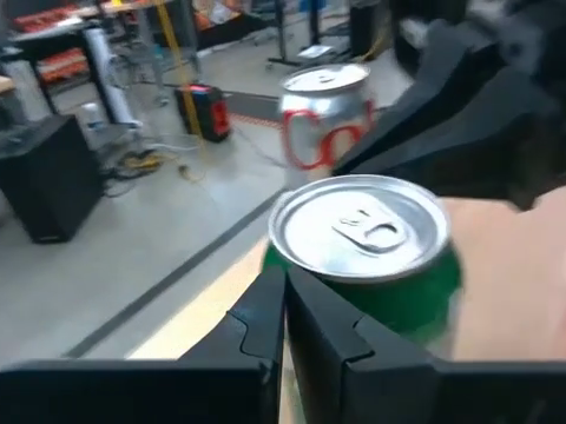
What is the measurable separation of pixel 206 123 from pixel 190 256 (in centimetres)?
134.3

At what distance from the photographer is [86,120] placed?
3143mm

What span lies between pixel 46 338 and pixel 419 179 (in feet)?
5.932

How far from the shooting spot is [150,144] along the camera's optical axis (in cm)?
303.4

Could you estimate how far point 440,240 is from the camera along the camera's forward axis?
0.116 m

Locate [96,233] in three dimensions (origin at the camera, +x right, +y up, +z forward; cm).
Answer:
(-108.3, -12.6, 211.6)

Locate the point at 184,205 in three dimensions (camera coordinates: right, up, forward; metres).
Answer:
(-0.598, 0.039, 2.262)

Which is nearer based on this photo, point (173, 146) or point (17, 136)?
point (17, 136)

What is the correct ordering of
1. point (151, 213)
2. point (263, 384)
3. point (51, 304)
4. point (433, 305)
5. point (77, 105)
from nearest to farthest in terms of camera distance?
point (263, 384), point (433, 305), point (51, 304), point (151, 213), point (77, 105)

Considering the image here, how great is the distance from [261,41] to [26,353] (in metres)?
4.919

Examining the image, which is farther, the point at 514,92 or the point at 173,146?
the point at 173,146

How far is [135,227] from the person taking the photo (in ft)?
6.951

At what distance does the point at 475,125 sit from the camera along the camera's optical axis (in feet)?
0.493

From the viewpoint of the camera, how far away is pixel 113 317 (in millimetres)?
1586

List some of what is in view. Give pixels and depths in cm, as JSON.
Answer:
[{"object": "green can", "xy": [370, 265], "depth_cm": 11.3}, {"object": "red-and-white can", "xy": [327, 108], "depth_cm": 24.2}]

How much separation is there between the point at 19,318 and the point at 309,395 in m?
2.012

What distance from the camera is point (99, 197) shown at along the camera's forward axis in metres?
2.385

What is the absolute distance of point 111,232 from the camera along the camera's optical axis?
211.2 centimetres
